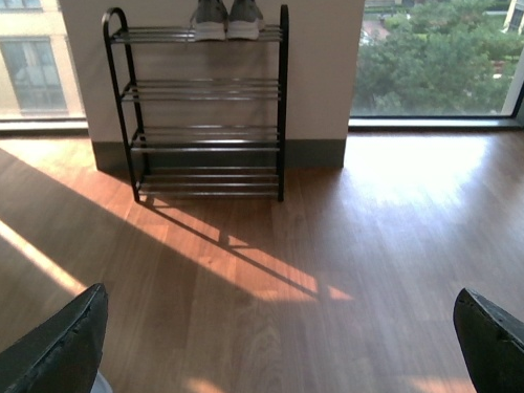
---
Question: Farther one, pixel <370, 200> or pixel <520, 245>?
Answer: pixel <370, 200>

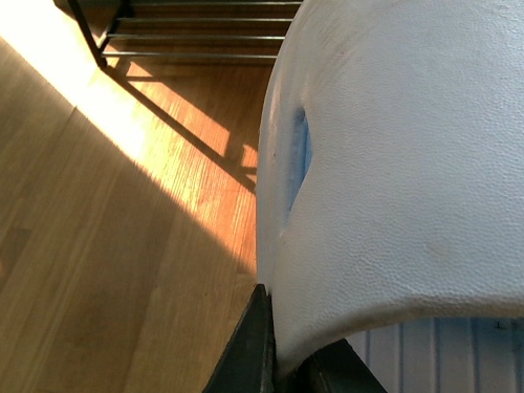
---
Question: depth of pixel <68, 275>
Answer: 57.8 centimeters

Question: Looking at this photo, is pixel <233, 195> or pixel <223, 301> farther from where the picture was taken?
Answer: pixel <233, 195>

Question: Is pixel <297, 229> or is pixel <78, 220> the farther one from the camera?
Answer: pixel <78, 220>

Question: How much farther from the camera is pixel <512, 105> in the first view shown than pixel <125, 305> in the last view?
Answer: 118.2 centimeters

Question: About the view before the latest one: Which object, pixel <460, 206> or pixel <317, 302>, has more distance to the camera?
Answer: pixel <460, 206>

